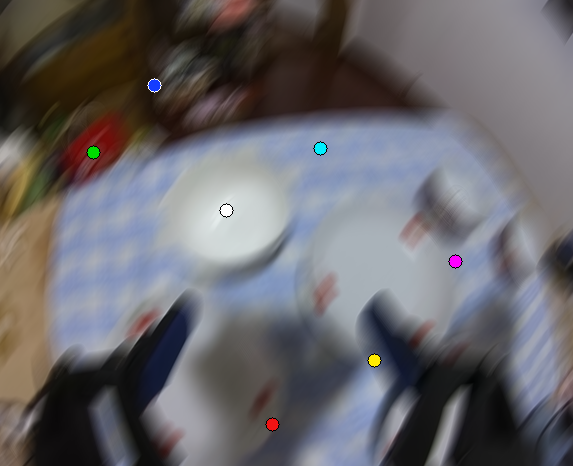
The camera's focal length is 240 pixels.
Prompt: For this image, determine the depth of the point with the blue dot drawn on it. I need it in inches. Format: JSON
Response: {"result_in": 34.2}

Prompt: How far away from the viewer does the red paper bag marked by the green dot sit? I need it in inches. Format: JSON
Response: {"result_in": 23.7}

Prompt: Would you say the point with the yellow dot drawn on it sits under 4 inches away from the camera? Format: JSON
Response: {"result": false}

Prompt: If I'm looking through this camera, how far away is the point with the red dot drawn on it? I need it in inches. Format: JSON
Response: {"result_in": 6.2}

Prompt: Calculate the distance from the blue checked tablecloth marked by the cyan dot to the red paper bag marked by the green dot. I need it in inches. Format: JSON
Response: {"result_in": 31.4}

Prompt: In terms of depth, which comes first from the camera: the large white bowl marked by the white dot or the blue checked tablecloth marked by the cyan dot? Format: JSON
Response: {"result": "large white bowl"}

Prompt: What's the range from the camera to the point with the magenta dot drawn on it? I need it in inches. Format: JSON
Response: {"result_in": 9.2}

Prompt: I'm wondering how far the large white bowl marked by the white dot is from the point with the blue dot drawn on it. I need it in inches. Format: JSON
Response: {"result_in": 42.4}

